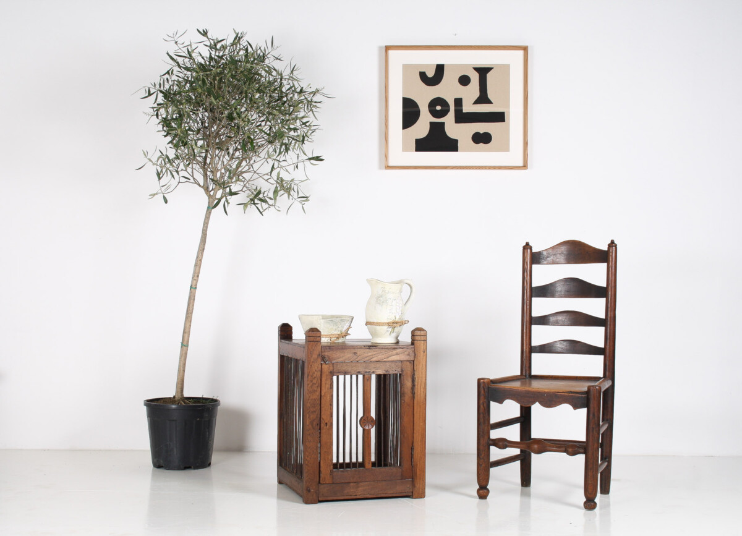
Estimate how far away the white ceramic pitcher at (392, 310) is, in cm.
250.2
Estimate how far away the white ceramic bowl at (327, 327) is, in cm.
253.9
